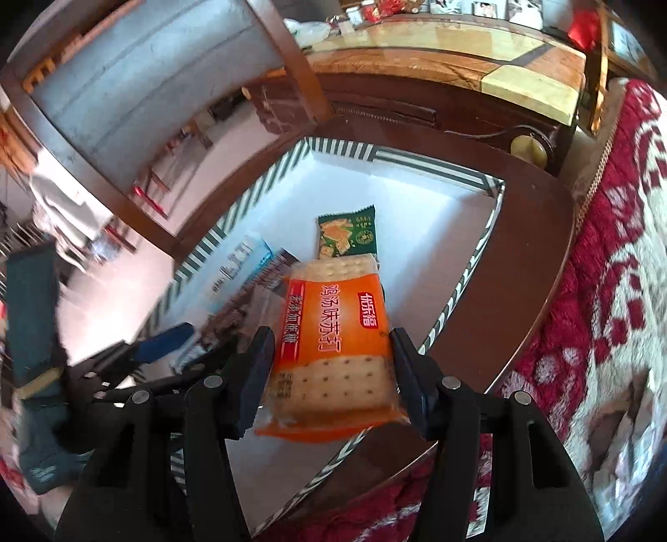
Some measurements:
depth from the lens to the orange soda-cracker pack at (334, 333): 11.4 centimetres
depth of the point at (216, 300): 21.0 centimetres
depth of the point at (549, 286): 13.9 centimetres
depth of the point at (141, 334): 21.6 centimetres
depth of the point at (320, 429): 8.6 centimetres
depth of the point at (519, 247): 16.2 centimetres
